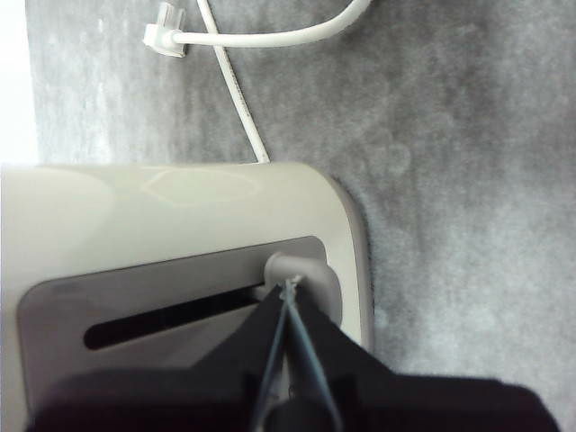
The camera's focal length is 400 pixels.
range the spot at pixel (x=442, y=16) to the spot at pixel (x=132, y=77) (cm)	35
deeper object, the spot at pixel (x=545, y=61) vs the spot at pixel (x=348, y=199)	spot at pixel (x=348, y=199)
the spot at pixel (x=132, y=77) depth estimate (cm)	43
the spot at pixel (x=373, y=267) camera distance (cm)	21
the spot at pixel (x=442, y=16) z distance from camera (cm)	17
measured depth of the spot at pixel (x=307, y=323) (cm)	10
camera depth of the spot at pixel (x=87, y=219) (cm)	12
